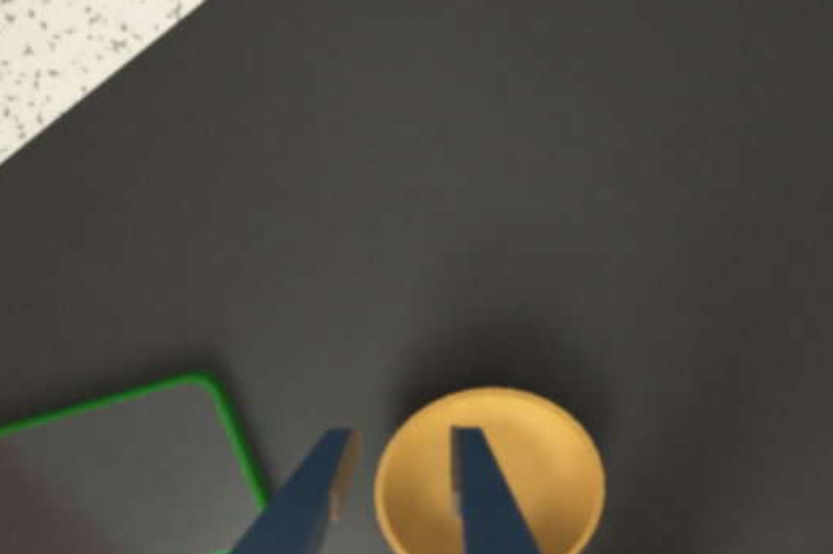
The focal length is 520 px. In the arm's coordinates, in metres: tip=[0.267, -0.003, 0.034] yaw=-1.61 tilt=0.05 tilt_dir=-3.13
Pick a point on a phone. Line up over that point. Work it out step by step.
Phone: pixel (95, 495)
Where the gripper would land: (419, 333)
Offset right in the picture ~ -0.124 m
Offset up in the picture ~ -0.062 m
Picture right, in the arm's axes = (cos(yaw), sin(yaw)) = (cos(-1.61), sin(-1.61)) = (-0.039, -0.999)
Picture up, in the arm's axes = (-sin(yaw), cos(yaw)) = (0.999, -0.039)
Move = offset right * picture right + offset up * picture up = -0.124 * (-0.039, -0.999) + (-0.062) * (0.999, -0.039) = (-0.057, 0.126) m
Goal = tip + move = (0.267, -0.003) + (-0.057, 0.126) = (0.210, 0.123) m
Distance to move = sqrt((-0.057)**2 + 0.126**2) = 0.138 m
Lined up before moving (within 0.02 m)? 0.138 >= 0.02, so no
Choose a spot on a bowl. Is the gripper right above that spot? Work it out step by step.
Bowl: pixel (529, 460)
Where the gripper would land: (419, 333)
Offset right in the picture ~ 0.043 m
Offset up in the picture ~ -0.051 m
Picture right, in the arm's axes = (cos(yaw), sin(yaw)) = (cos(-1.61), sin(-1.61)) = (-0.039, -0.999)
Picture up, in the arm's axes = (-sin(yaw), cos(yaw)) = (0.999, -0.039)
Move = offset right * picture right + offset up * picture up = 0.043 * (-0.039, -0.999) + (-0.051) * (0.999, -0.039) = (-0.053, -0.041) m
Goal = tip + move = (0.267, -0.003) + (-0.053, -0.041) = (0.214, -0.044) m
Distance to move = sqrt((-0.053)**2 + (-0.041)**2) = 0.067 m
Lined up (within 0.02 m)? 0.067 >= 0.02, so no
